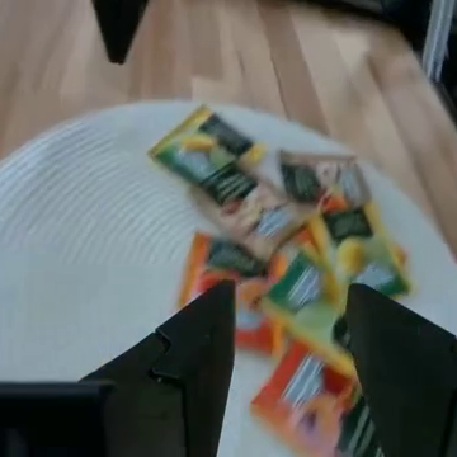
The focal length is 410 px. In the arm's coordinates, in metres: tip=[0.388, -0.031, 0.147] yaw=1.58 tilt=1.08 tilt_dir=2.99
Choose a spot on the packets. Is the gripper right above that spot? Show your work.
Packets: pixel (273, 229)
Where the gripper would land: (206, 434)
Gap right in the picture ≈ 0.033 m
Gap up in the picture ≈ 0.136 m
Picture right, in the arm's axes = (cos(yaw), sin(yaw)) = (cos(1.58), sin(1.58)) = (-0.009, 1.000)
Picture up, in the arm's axes = (-sin(yaw), cos(yaw)) = (-1.000, -0.009)
Move = gap right × picture right + gap up × picture up = 0.033 × (-0.009, 1.000) + 0.136 × (-1.000, -0.009) = (-0.136, 0.032) m
New position = tip + move = (0.388, -0.031) + (-0.136, 0.032) = (0.252, 0.001) m
Distance to move = √((-0.136)² + 0.032²) = 0.140 m
Lined up (within 0.02 m)? 0.140 ≥ 0.02, so no
